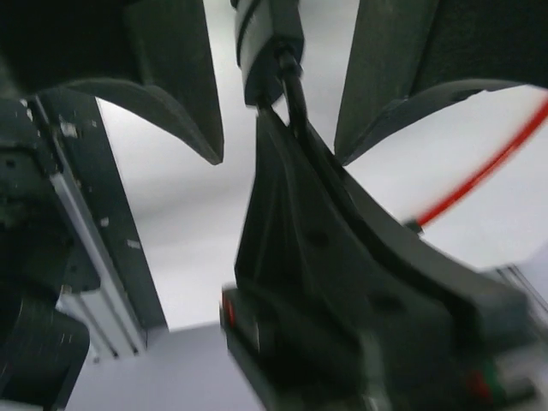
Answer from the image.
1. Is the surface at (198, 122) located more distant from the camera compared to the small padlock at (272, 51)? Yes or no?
no
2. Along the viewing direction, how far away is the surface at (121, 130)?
26.0 cm
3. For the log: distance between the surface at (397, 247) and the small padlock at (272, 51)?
10.3 cm
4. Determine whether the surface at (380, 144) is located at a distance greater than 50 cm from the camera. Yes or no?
no
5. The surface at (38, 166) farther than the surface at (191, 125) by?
16.1 cm
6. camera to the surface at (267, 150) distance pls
14.8 cm
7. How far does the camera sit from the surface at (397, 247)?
10.2 cm
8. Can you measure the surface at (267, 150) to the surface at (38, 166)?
21.2 cm
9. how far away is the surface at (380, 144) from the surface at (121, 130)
24.3 cm
